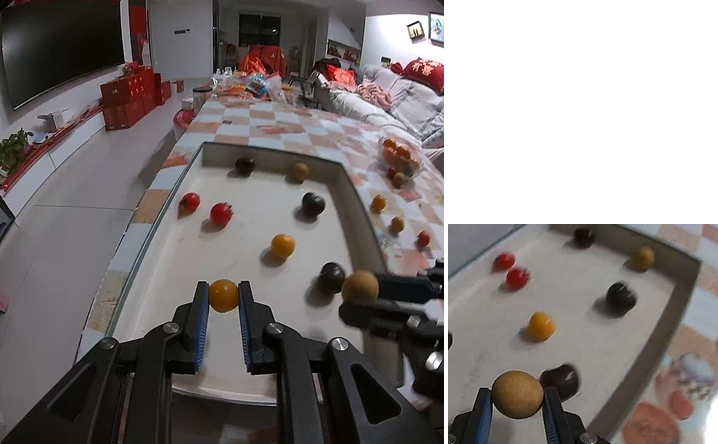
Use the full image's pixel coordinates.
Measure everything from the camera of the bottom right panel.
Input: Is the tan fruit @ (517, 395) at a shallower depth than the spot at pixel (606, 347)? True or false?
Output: True
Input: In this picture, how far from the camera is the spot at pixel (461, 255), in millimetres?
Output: Around 1189 mm
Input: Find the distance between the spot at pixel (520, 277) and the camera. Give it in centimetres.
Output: Around 22.0 cm
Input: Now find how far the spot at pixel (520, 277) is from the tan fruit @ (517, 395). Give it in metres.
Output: Around 0.147 m
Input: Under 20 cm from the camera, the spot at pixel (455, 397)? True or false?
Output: True
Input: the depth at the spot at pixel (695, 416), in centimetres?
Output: Around 16.8 cm
